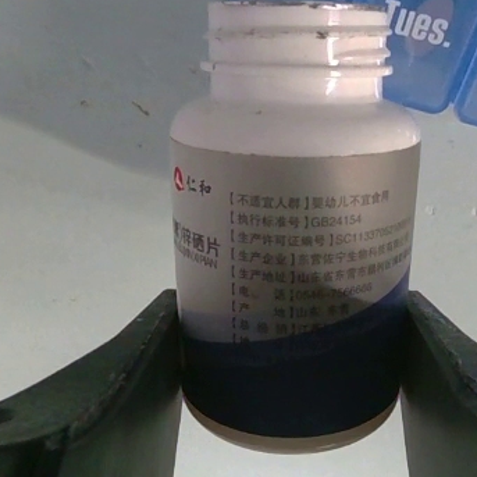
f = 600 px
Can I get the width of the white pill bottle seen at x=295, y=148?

Around 46 millimeters, I'd say.

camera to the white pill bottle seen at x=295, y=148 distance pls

Maybe 100 millimeters.

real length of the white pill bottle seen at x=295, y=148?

Roughly 83 millimeters at its longest.

